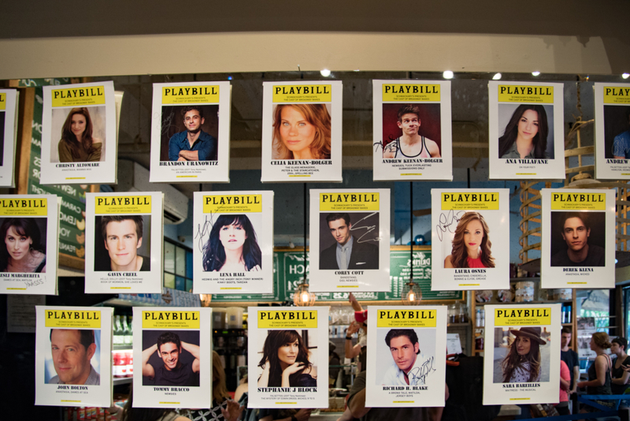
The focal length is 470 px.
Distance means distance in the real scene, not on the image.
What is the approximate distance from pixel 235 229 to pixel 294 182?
0.26 m

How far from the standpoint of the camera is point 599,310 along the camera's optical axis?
1.58 meters

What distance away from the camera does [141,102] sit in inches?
65.9

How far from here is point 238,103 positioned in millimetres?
1655

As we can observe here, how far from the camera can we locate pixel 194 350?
5.24 ft

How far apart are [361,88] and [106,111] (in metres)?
0.91

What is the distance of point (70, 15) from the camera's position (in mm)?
1779

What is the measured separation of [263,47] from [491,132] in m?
0.88

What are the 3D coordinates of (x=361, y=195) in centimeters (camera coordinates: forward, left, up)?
(161, -16, 5)

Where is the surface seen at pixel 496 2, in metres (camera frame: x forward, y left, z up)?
(1.75, -0.68, 0.78)

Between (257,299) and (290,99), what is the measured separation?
0.70 meters

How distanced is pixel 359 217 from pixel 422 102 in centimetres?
46

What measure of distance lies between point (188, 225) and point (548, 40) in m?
1.48

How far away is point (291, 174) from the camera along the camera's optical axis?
1597 mm

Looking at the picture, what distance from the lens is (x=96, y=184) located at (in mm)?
1638

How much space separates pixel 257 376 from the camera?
1.58 metres

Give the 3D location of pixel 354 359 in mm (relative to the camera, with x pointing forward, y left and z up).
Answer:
(1586, -135, -505)

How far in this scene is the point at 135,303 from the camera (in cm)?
165
